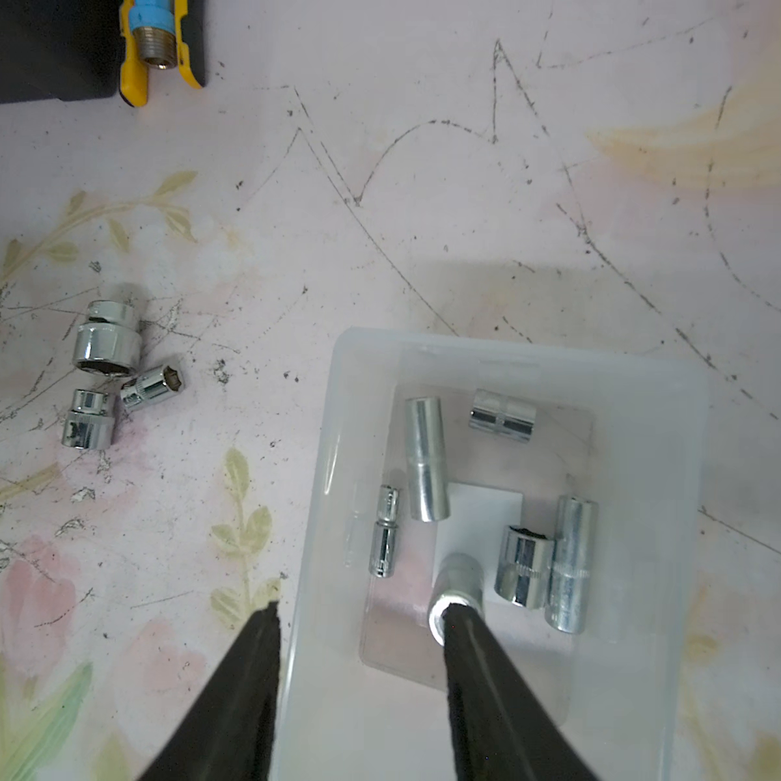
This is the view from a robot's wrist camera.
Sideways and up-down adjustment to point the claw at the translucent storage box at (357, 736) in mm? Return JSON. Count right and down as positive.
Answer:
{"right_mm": -1, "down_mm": 142}
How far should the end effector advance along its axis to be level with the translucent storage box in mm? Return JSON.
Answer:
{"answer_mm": 52}
